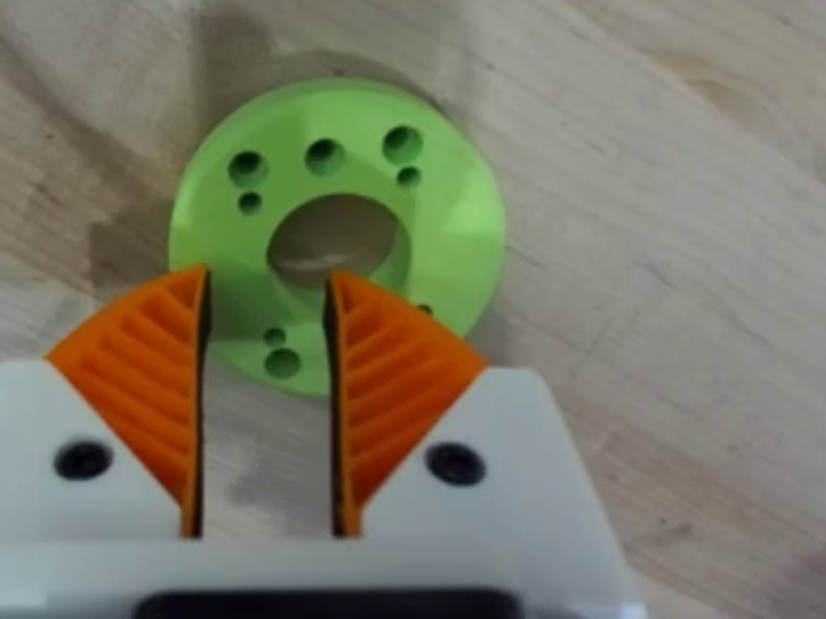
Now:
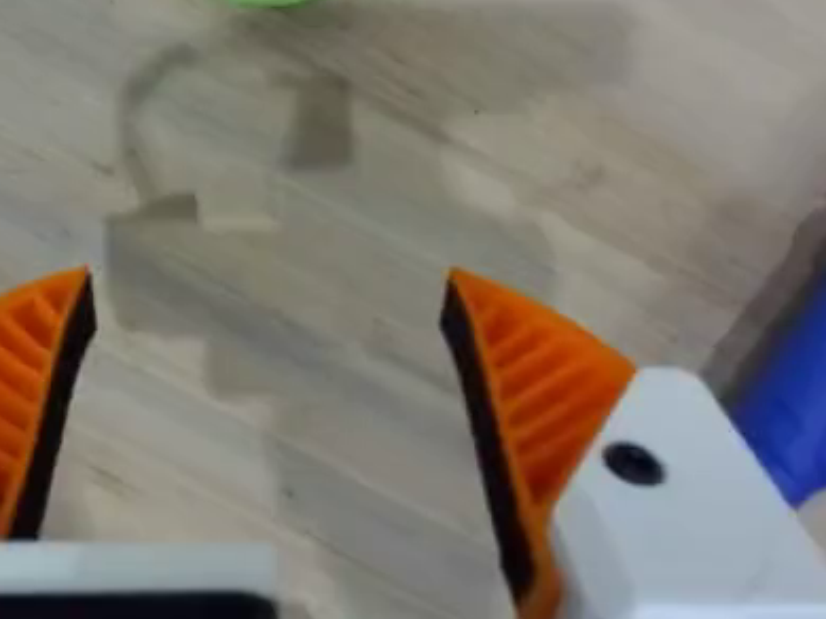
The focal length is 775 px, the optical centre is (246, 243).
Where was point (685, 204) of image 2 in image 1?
[773, 558]
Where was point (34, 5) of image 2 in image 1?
[13, 352]
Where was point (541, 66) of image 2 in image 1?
[639, 431]
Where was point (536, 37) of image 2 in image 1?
[640, 402]
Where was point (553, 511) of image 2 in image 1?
on the gripper
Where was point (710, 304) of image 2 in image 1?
out of view
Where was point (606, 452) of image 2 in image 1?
on the gripper
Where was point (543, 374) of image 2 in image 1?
on the gripper
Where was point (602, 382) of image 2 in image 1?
on the gripper
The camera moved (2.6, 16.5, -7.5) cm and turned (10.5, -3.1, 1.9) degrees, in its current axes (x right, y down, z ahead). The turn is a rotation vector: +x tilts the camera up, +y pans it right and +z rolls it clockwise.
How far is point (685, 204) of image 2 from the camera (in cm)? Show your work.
In image 1: (773, 558)
Lens distortion: small
Corrected for the turn = (773, 558) rotated by (-10.5, 3.1, -1.9) degrees = (909, 736)
Disparity in y = 736 - 204 = 532 px
Pixels from centre = 736 - 243 = 493 px
Depth = (focal length * move down - pixels from centre * move ahead) / disparity = (775 * 16.5 - 493 * (-7.5)) / 532 = (12787.5 - (-3697.5)) / 532 = 16485 / 532 = 31.0 cm
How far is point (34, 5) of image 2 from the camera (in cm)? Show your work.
In image 1: (13, 352)
Lens distortion: small
Corrected for the turn = (13, 352) rotated by (-10.5, 3.1, -1.9) degrees = (55, 507)
Disparity in y = 507 - 5 = 502 px
Pixels from centre = 507 - 243 = 264 px
Depth = (focal length * move down - pixels from centre * move ahead) / disparity = (775 * 16.5 - 264 * (-7.5)) / 502 = (12787.5 - (-1980)) / 502 = 14767.5 / 502 = 29.4 cm
